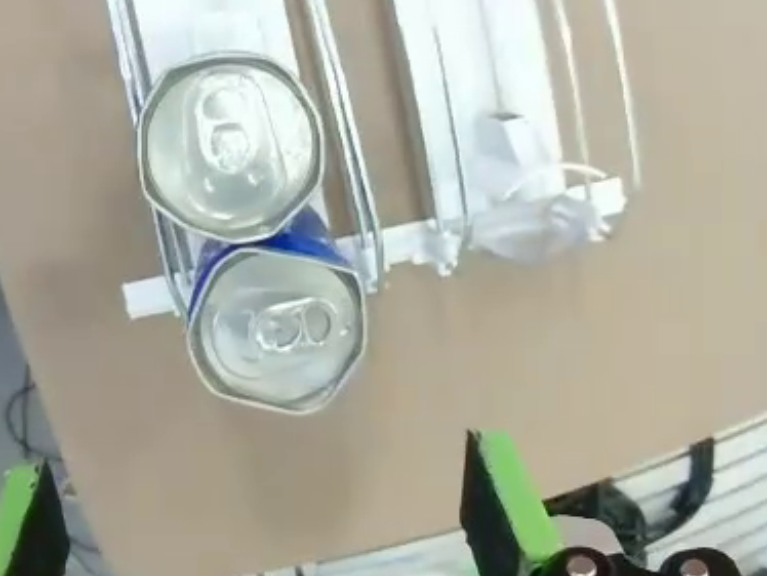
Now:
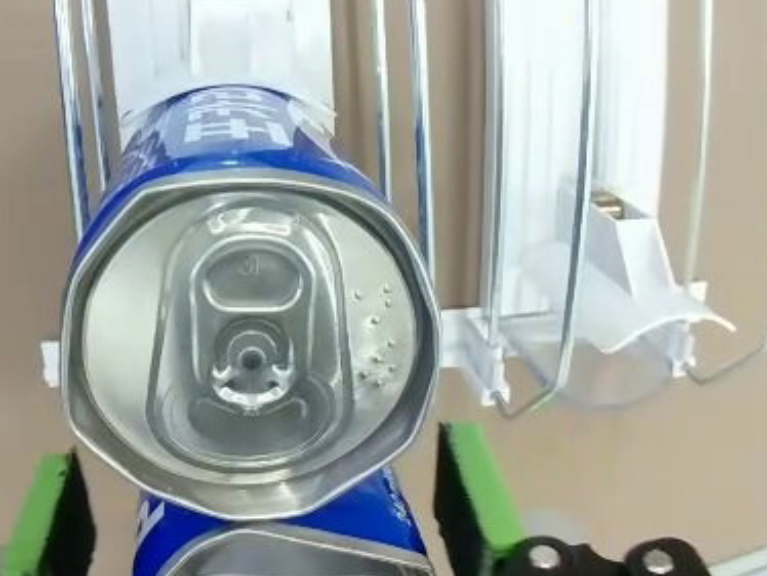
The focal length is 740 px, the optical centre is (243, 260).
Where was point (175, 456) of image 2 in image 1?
[199, 214]
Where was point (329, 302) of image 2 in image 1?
[263, 116]
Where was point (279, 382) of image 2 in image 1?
[246, 157]
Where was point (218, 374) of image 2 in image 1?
[214, 156]
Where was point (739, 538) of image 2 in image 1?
[723, 409]
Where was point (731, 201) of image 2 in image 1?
[621, 112]
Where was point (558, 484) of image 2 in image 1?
[537, 363]
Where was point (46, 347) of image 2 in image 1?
[124, 288]
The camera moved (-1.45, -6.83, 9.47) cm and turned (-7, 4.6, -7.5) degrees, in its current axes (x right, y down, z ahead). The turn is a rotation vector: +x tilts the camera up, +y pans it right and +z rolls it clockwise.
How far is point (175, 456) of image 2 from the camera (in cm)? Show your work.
Same point in image 1: (199, 214)
Lens distortion: small
Corrected for the turn = (199, 214) rotated by (7, -4.6, 7.5) degrees = (150, 112)
Shift in y = 112 - 456 = -344 px
Pixels from centre = 112 - 260 = -148 px
Depth = (focal length * move down - pixels from centre * move ahead) / shift = (740 * (-6.83) - (-148) * 9.47) / (-344) = (-5054.2 - (-1401.56)) / (-344) = -3652.64 / (-344) = 10.6 cm
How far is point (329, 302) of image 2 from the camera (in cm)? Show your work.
Same point in image 1: (263, 116)
Lens distortion: small
Corrected for the turn = (263, 116) rotated by (7, -4.6, 7.5) degrees = (229, 20)
Shift in y = 20 - 302 = -282 px
Pixels from centre = 20 - 260 = -240 px
Depth = (focal length * move down - pixels from centre * move ahead) / shift = (740 * (-6.83) - (-240) * 9.47) / (-282) = (-5054.2 - (-2272.8)) / (-282) = -2781.4 / (-282) = 9.9 cm
